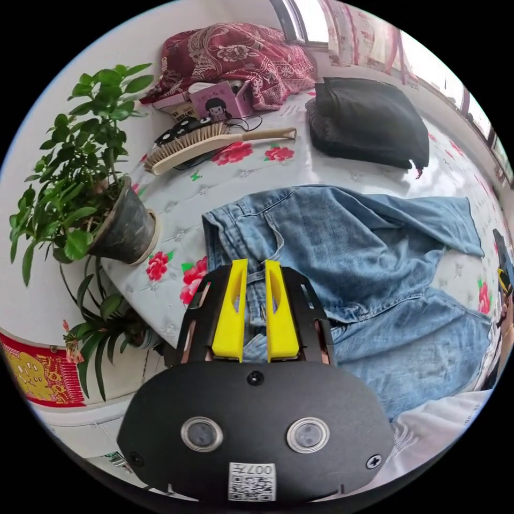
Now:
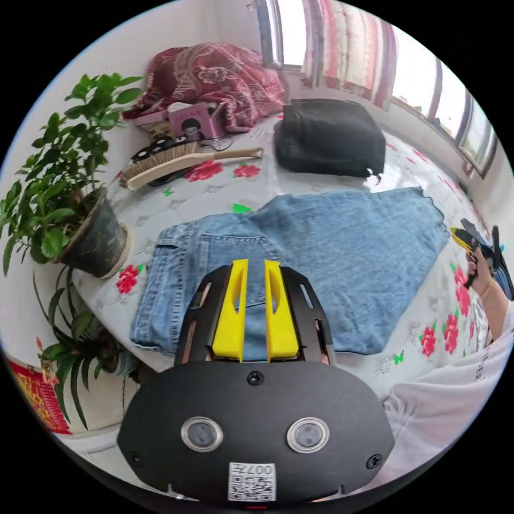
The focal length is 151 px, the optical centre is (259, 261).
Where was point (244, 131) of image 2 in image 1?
[274, 110]
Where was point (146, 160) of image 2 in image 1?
[171, 143]
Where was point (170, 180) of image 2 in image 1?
[197, 163]
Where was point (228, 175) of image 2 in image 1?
[259, 158]
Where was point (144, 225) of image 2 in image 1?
[173, 211]
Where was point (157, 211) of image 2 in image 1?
[185, 196]
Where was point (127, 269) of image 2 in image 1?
[157, 256]
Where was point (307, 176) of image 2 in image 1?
[344, 162]
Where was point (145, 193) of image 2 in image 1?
[172, 177]
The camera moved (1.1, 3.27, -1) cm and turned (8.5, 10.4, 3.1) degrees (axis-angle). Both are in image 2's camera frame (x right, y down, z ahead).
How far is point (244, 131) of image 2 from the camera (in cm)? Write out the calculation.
Same point in image 1: (274, 110)
Lens distortion: too large to triangulate
Depth ≈ 66.0 cm
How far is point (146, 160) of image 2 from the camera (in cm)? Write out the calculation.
Same point in image 1: (171, 143)
Lens distortion: too large to triangulate
Depth ≈ 42.9 cm
